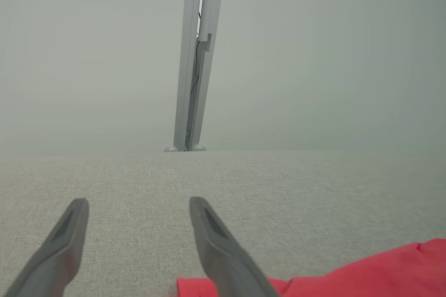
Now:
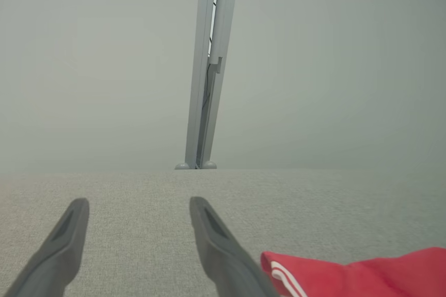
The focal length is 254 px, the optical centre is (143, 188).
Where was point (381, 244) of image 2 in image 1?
[373, 225]
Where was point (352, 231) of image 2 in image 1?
[344, 212]
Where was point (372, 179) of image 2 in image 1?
[364, 159]
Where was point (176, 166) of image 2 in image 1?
[165, 150]
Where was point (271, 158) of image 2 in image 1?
[261, 141]
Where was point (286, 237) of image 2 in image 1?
[276, 219]
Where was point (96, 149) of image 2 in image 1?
[81, 133]
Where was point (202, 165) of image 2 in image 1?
[191, 148]
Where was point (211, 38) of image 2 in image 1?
[200, 14]
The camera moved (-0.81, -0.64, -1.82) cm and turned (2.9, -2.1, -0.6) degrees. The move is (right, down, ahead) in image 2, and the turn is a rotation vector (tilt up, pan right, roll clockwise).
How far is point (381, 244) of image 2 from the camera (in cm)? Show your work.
Same point in image 1: (373, 225)
Lens distortion: too large to triangulate
Estimated depth: about 23.8 cm
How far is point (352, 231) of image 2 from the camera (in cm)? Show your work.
Same point in image 1: (344, 212)
Lens distortion: too large to triangulate
Estimated depth: about 25.6 cm
